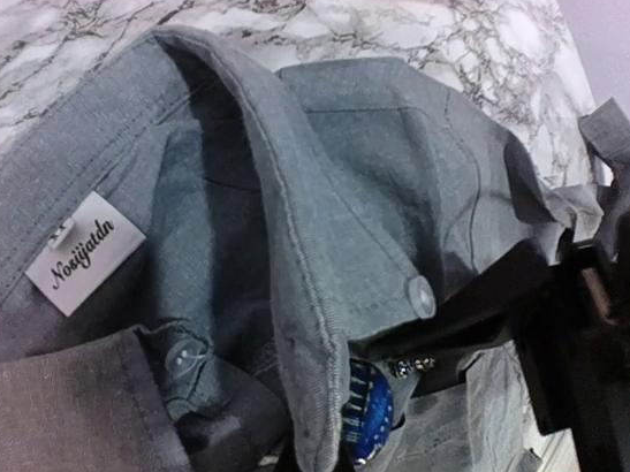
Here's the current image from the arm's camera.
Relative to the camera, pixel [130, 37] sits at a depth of 11.4cm.
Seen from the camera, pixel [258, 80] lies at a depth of 10.8cm.
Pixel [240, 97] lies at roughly 9.9cm from the camera.
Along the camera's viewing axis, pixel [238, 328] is 12.4cm out.
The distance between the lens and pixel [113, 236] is 10.2cm.
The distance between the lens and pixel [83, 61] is 10.5cm.
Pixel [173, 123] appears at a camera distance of 11.8cm.
